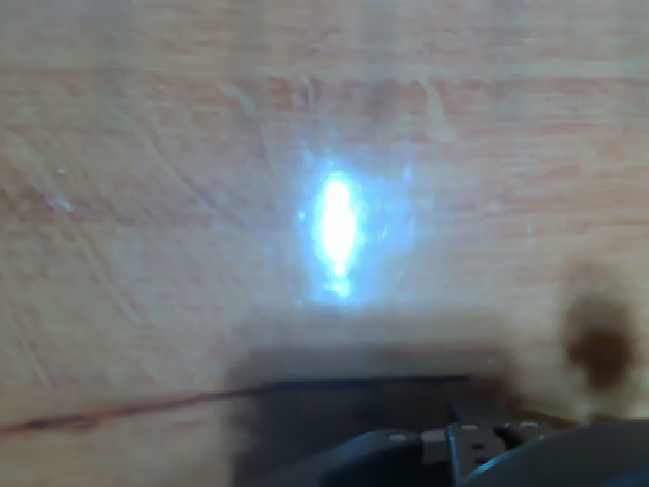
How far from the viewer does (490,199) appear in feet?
0.766

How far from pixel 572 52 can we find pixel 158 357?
0.176 meters

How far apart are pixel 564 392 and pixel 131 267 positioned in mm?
151

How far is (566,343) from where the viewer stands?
0.753 feet

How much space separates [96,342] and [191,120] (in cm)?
8.0

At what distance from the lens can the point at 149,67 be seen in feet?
0.775

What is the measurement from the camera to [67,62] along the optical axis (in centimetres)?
23.6

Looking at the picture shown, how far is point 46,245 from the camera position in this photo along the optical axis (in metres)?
0.230

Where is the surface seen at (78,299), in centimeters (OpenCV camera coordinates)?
(-8.1, 1.8, 22.9)

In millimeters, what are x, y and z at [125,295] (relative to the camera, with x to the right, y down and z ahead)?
(-66, 17, 229)

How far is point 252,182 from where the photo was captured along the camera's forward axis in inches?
9.17

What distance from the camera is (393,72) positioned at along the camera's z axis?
23.7cm

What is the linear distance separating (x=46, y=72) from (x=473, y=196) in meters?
0.149

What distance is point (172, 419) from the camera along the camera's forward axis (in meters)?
0.226

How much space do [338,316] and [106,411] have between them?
0.267ft

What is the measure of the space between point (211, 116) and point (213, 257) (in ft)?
0.157

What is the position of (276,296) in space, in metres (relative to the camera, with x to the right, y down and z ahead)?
(-0.016, 0.018, 0.230)

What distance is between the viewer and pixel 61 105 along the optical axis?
0.235 m
